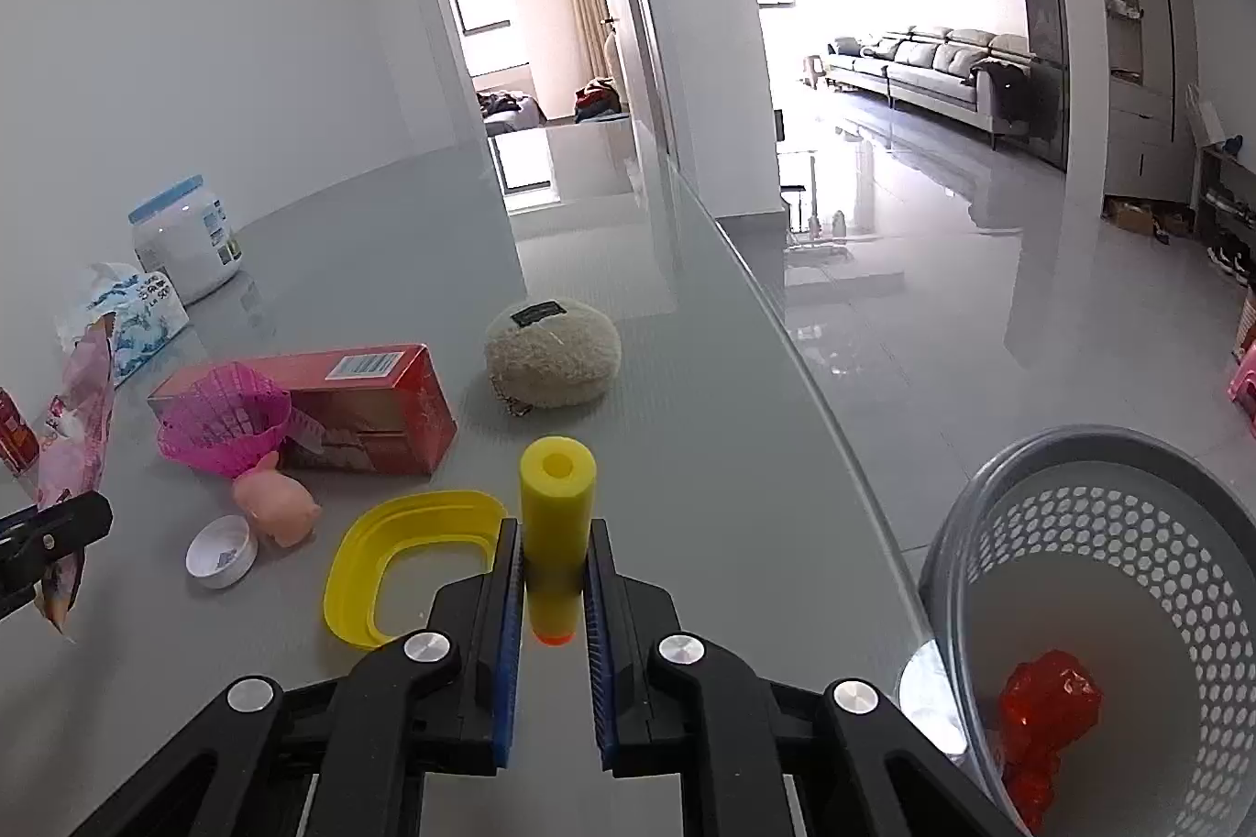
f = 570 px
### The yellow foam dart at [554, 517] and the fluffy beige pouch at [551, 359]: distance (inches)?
around 6.6in

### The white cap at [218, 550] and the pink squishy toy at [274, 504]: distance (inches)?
around 2.1in

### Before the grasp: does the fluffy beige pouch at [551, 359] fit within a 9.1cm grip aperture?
yes

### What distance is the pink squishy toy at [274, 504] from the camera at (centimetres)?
around 22.5cm

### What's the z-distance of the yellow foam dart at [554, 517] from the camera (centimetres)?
around 9.0cm

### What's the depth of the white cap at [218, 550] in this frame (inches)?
around 9.4in

